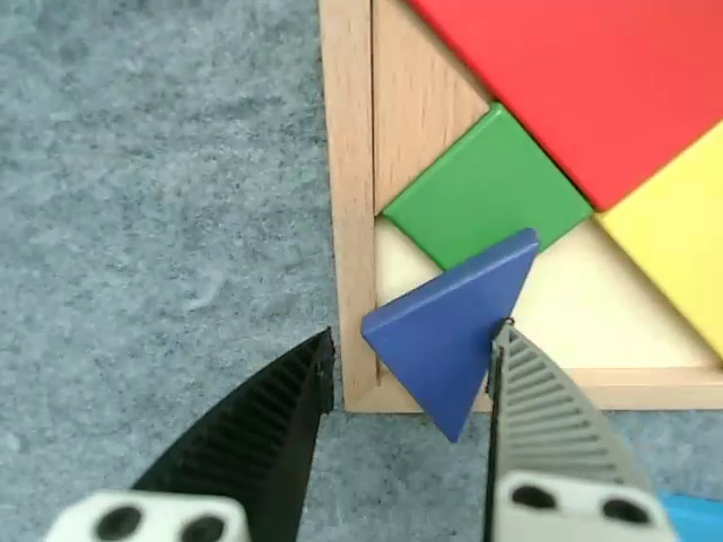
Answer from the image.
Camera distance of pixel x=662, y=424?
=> 15.9 cm.
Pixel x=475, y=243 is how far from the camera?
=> 12.1 cm.
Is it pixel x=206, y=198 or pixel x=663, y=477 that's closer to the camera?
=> Pixel x=206, y=198.
